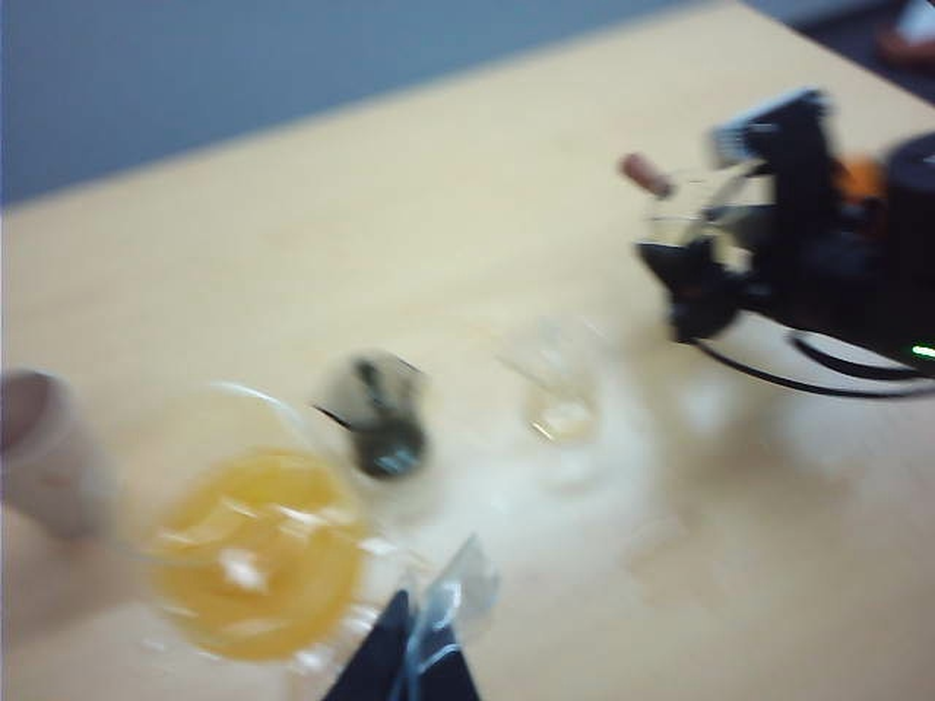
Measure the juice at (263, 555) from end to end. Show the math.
Actual size ≈ 7.7 cm
Endpoints: (194, 486), (334, 626)
Size in pixels = √((334 - 194)² + (626 - 486)²) = 198 px
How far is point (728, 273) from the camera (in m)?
0.385
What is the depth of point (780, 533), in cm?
38.7
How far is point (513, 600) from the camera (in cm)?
37.6
